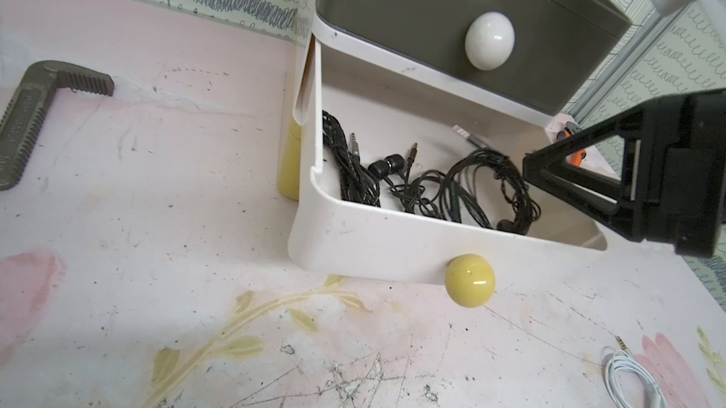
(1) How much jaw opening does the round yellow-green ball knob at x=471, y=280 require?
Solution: About 0.028 m, judging by the image.
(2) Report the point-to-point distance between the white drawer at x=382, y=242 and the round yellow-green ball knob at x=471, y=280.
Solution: I get 0.054 m.
